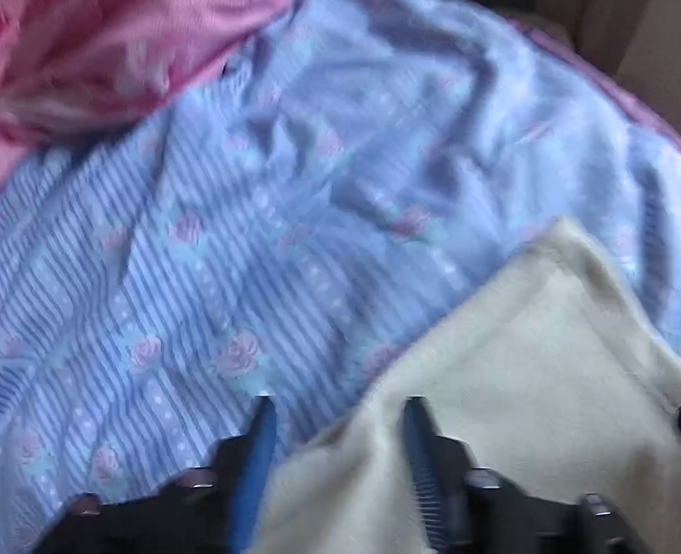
1. Estimate the distance that separates the point at (149, 454) and the point at (13, 304).
A. 0.330 m
B. 0.217 m
C. 0.143 m
D. 0.094 m
C
2. Out of the point at (546, 287) and the point at (314, 263), which one is the farther away?
A. the point at (314, 263)
B. the point at (546, 287)
A
3. Work out how far the point at (13, 304) is from the camera's viewpoint.
A. 0.187 m
B. 0.304 m
C. 0.115 m
A
4. Kindly provide the distance between the point at (314, 263) and the point at (646, 238).
A. 0.198 m
B. 0.037 m
C. 0.113 m
D. 0.065 m
A
5. Depth reading at the point at (646, 238)?
A. 0.088 m
B. 0.177 m
B
6. Checking: how far is the point at (266, 113) from my camera right now?
A. 0.399 m
B. 0.657 m
C. 0.242 m
C
